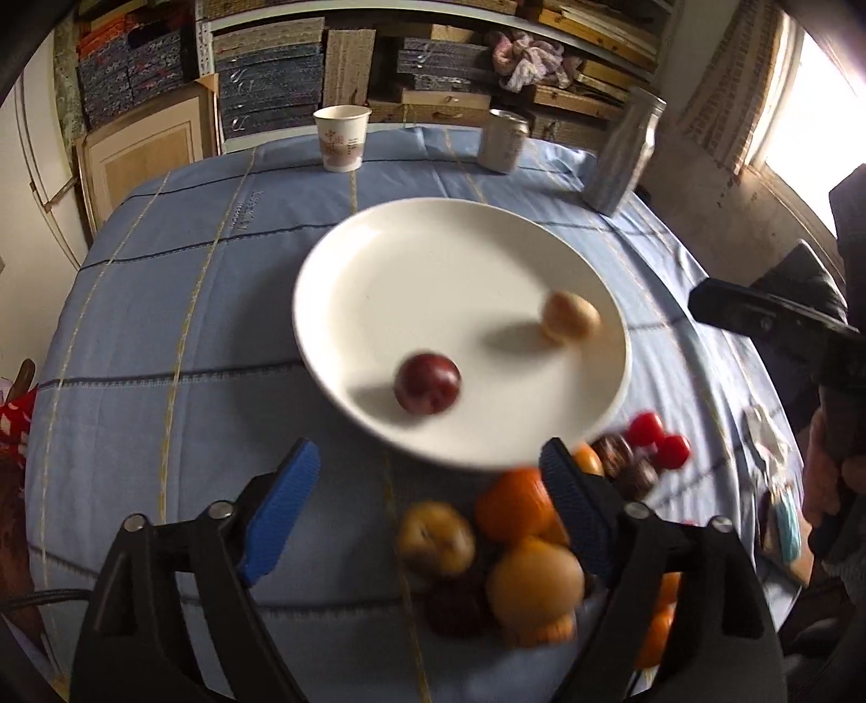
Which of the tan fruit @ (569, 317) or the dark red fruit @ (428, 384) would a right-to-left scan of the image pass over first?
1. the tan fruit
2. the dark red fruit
1

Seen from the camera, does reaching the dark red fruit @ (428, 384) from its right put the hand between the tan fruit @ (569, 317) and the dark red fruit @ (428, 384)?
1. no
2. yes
2

